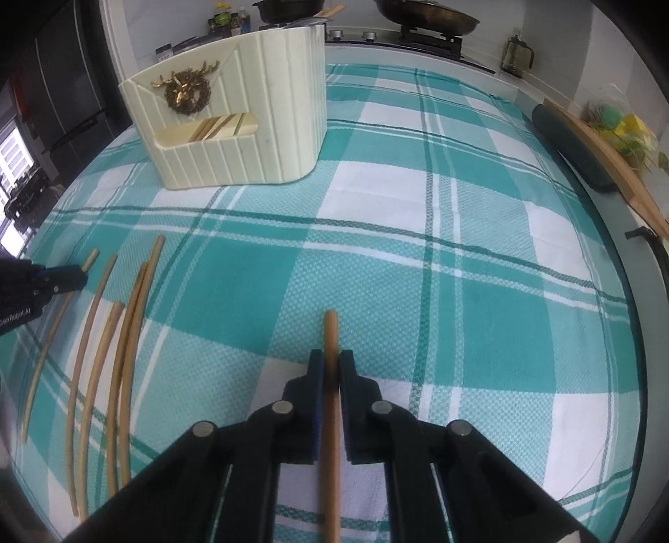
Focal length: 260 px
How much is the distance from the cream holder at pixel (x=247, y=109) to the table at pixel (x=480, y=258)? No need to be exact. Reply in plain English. A straight line from the cream holder at pixel (x=247, y=109) to the table at pixel (x=480, y=258) would be 187 mm long.
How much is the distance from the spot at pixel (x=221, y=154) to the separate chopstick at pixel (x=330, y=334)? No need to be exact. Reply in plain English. A straight line from the spot at pixel (x=221, y=154) to the separate chopstick at pixel (x=330, y=334) would be 158 mm long.
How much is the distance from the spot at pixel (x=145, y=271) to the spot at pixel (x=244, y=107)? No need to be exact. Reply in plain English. A straight line from the spot at pixel (x=145, y=271) to the spot at pixel (x=244, y=107) would be 133 mm long.
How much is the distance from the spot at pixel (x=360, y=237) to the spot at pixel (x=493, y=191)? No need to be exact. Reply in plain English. A straight line from the spot at pixel (x=360, y=237) to the spot at pixel (x=493, y=191) would be 145 mm long.
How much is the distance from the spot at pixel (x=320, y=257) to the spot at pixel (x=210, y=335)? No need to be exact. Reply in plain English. A straight line from the spot at pixel (x=320, y=257) to the spot at pixel (x=210, y=335) would be 80 mm long.
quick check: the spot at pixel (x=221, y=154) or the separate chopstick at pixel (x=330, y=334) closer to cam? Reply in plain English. In the depth comparison of the spot at pixel (x=221, y=154) and the separate chopstick at pixel (x=330, y=334), the closer one is the separate chopstick at pixel (x=330, y=334).
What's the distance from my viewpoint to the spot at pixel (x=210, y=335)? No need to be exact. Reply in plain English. Measured from the camera, the spot at pixel (x=210, y=335) is 132 mm away.
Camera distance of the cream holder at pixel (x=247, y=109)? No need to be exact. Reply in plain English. The cream holder at pixel (x=247, y=109) is at a depth of 133 mm.
